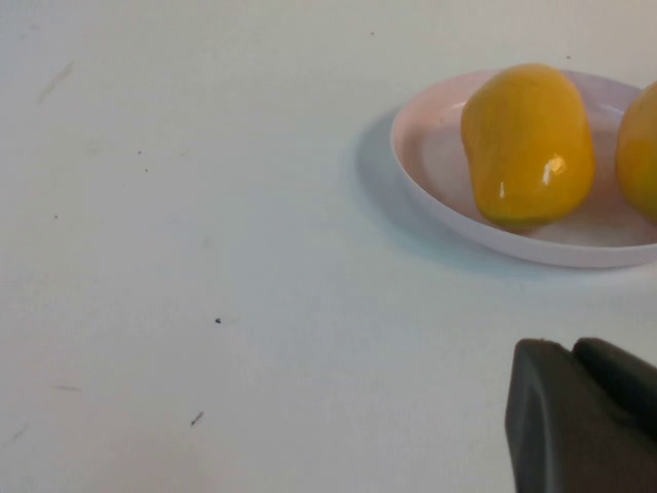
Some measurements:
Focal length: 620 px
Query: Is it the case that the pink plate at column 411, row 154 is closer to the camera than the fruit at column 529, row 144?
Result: No
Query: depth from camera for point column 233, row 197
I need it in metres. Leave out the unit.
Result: 0.350
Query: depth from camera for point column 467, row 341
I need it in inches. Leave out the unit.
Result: 10.6
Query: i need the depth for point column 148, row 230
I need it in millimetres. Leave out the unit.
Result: 330
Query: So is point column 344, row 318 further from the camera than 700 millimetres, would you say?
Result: No
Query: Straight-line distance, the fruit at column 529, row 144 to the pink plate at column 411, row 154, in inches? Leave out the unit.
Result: 3.7
